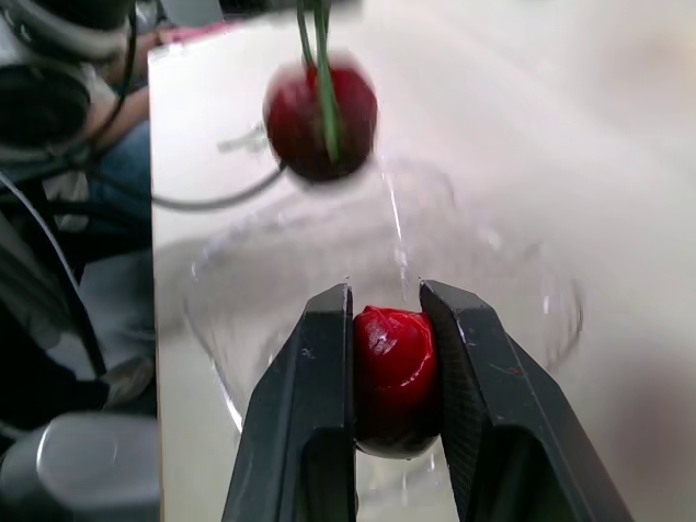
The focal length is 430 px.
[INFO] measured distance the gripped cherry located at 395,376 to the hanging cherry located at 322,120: 5.5 centimetres
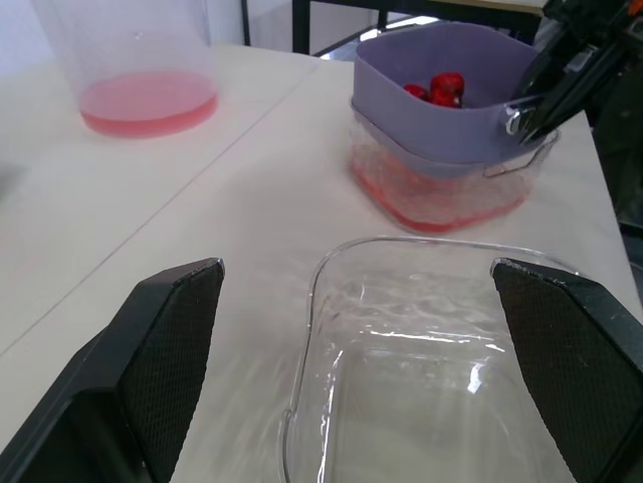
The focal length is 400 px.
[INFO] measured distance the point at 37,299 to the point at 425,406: 26.6 centimetres
